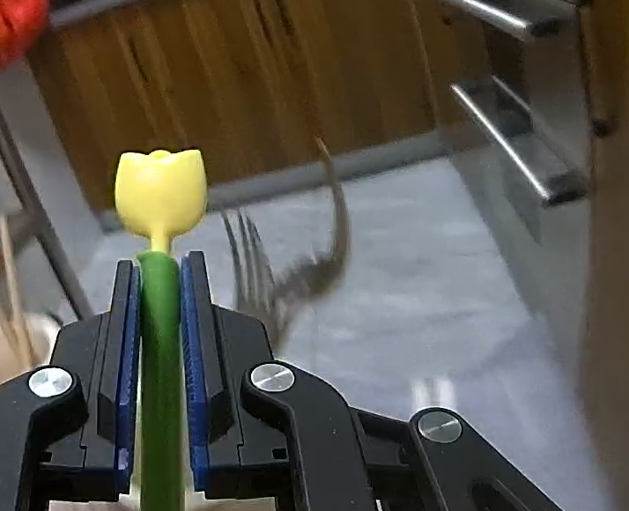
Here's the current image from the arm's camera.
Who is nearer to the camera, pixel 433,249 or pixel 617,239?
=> pixel 617,239
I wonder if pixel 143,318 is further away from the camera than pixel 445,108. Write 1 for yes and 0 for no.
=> 0
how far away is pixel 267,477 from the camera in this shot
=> 8 cm
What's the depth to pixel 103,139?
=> 162 cm
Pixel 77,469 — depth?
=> 7 cm
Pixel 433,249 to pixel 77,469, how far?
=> 129 cm
